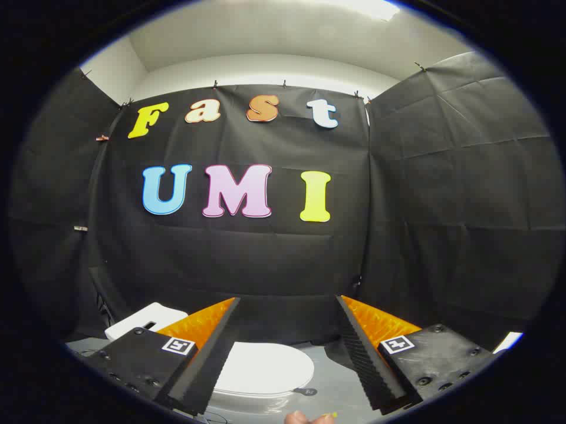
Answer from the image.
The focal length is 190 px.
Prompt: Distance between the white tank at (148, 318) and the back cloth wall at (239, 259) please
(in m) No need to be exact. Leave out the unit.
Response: 0.56

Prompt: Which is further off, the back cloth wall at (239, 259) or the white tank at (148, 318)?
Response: back cloth wall

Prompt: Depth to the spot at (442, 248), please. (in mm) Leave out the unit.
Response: 604

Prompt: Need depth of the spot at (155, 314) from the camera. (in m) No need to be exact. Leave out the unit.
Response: 0.52

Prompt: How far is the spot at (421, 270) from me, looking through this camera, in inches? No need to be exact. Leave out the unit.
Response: 27

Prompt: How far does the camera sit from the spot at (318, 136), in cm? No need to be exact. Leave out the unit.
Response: 106

